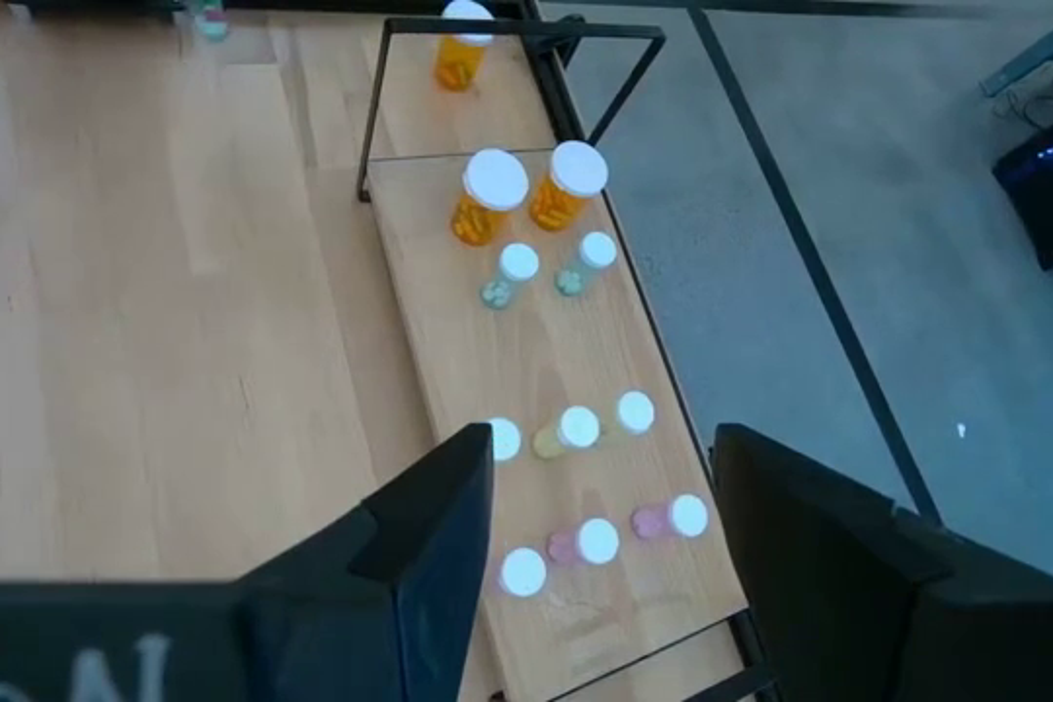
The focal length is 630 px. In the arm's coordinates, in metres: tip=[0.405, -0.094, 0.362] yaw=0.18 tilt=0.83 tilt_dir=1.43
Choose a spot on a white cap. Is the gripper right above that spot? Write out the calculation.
White cap: pixel (496, 182)
Where the gripper would land: (373, 576)
Offset right in the picture: about 0.046 m
Offset up in the picture: about 0.252 m
Picture right, in the arm's axes = (cos(yaw), sin(yaw)) = (cos(0.18), sin(0.18)) = (0.984, 0.179)
Picture up, in the arm's axes = (-sin(yaw), cos(yaw)) = (-0.179, 0.984)
Move = offset right * picture right + offset up * picture up = 0.046 * (0.984, 0.179) + 0.252 * (-0.179, 0.984) = (0.000, 0.256) m
New position = tip + move = (0.405, -0.094) + (0.000, 0.256) = (0.405, 0.162) m
Distance to move = sqrt(0.000^2 + 0.256^2) = 0.256 m
Lined up (within 0.02 m)? 0.256 >= 0.02, so no
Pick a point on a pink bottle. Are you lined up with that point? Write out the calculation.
Pink bottle: pixel (675, 517)
Where the gripper would land: (373, 576)
Offset right in the picture: about 0.176 m
Offset up in the picture: about 0.034 m
Picture right, in the arm's axes = (cos(yaw), sin(yaw)) = (cos(0.18), sin(0.18)) = (0.984, 0.179)
Picture up, in the arm's axes = (-sin(yaw), cos(yaw)) = (-0.179, 0.984)
Move = offset right * picture right + offset up * picture up = 0.176 * (0.984, 0.179) + 0.034 * (-0.179, 0.984) = (0.167, 0.065) m
New position = tip + move = (0.405, -0.094) + (0.167, 0.065) = (0.572, -0.029) m
Distance to move = sqrt(0.167^2 + 0.065^2) = 0.179 m
Lined up (within 0.02 m)? 0.179 >= 0.02, so no
